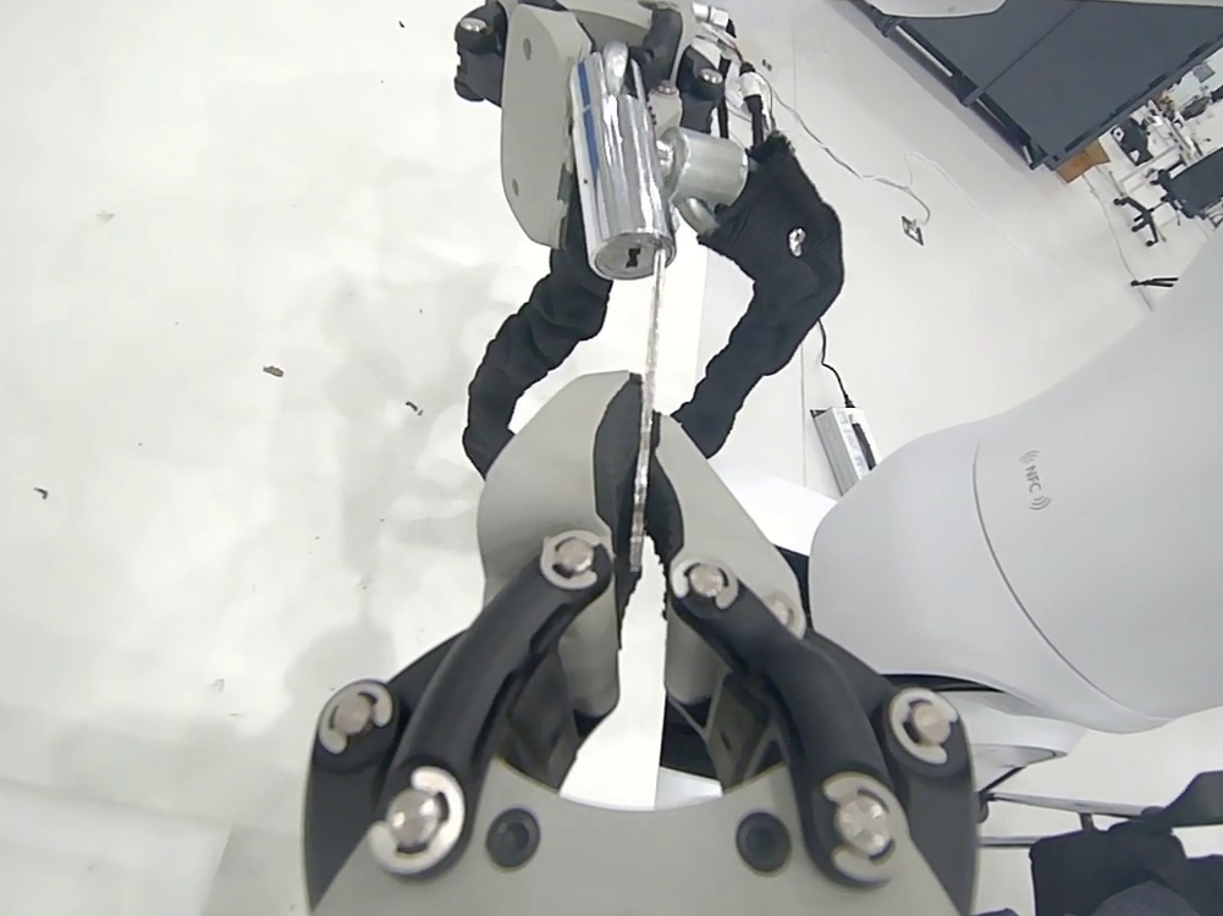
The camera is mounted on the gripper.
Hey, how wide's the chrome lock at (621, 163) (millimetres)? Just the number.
19
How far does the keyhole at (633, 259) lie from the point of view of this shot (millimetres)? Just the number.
129
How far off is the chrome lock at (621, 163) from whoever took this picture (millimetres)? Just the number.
123
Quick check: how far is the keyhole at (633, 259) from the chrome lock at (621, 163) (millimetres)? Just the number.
20
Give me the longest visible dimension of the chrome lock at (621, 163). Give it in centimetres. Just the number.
5.2
